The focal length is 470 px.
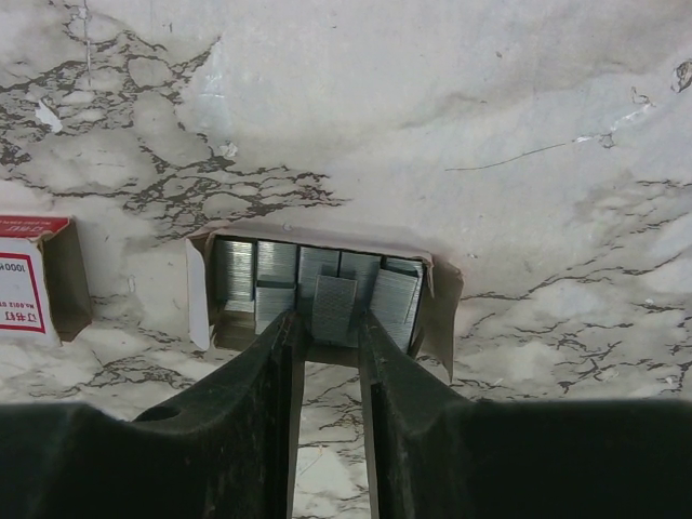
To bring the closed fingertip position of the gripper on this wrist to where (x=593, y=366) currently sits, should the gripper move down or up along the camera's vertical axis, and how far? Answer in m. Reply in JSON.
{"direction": "down", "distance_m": 0.018}

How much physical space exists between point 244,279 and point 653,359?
145 mm

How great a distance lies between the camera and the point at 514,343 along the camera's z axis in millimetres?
164

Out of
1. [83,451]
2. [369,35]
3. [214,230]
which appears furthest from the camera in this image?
[214,230]

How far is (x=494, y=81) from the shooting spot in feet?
0.433

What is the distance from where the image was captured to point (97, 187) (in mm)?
148

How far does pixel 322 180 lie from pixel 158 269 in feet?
0.211

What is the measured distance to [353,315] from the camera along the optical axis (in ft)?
0.504

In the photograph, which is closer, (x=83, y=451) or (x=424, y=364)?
(x=83, y=451)

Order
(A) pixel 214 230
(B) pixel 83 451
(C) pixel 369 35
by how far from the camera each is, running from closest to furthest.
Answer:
(B) pixel 83 451
(C) pixel 369 35
(A) pixel 214 230

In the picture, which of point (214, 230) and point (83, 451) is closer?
point (83, 451)

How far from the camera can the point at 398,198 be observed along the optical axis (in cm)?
14.6

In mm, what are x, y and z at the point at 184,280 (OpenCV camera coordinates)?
(-55, 7, 160)

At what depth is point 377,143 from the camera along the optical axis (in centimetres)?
14.0

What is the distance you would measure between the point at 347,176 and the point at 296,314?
0.045m

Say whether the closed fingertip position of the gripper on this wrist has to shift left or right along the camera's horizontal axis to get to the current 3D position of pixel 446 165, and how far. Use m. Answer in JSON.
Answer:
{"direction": "right", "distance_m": 0.035}

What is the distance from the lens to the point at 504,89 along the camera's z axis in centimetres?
13.3

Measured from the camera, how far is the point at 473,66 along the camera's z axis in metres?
0.131

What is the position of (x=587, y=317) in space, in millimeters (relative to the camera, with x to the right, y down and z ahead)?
(83, 20, 159)

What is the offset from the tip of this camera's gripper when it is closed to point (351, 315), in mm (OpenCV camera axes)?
(7, -2, 4)

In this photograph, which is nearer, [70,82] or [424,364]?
[70,82]

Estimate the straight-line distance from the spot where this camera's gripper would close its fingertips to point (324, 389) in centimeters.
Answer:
3.9

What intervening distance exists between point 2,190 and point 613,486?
179 mm

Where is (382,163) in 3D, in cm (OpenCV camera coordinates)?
(1.1, -2.9, 14.2)

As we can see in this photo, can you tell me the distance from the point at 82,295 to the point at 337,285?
0.295ft

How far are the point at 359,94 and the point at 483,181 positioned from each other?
0.045 meters

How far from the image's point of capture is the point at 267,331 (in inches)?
4.84
